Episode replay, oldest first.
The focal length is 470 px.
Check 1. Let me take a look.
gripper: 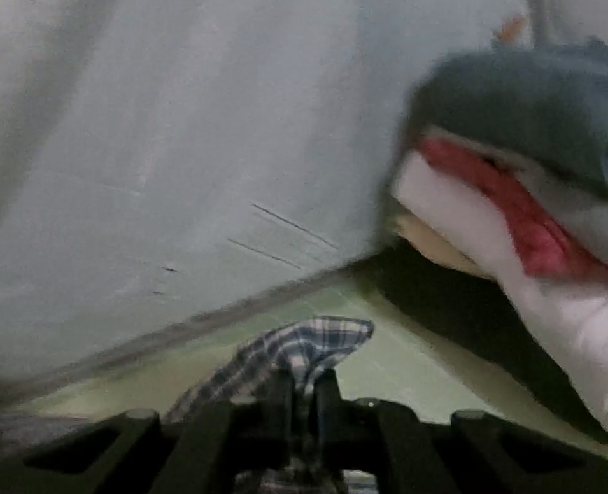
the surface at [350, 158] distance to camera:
421 mm
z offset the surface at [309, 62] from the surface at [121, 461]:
297 mm
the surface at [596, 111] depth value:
201 mm
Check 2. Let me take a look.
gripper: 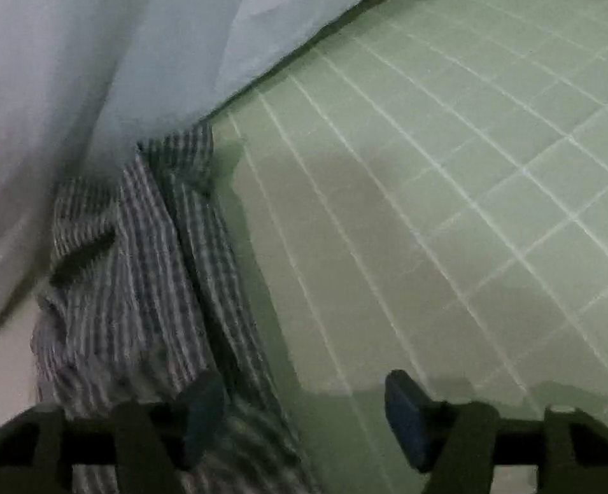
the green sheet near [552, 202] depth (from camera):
208 mm
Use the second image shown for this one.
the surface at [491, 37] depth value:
303 mm
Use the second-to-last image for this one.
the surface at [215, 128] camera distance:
360 mm
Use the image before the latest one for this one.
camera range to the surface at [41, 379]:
401 mm
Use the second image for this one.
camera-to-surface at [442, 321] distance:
207 mm
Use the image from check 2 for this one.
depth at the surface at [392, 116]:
310 mm
